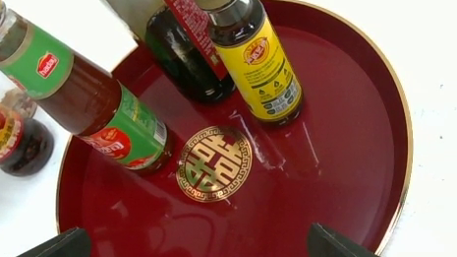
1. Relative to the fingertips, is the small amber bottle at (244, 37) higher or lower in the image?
higher
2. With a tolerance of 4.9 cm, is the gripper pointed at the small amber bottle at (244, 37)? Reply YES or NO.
YES
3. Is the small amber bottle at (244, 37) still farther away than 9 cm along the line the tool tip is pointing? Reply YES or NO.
YES
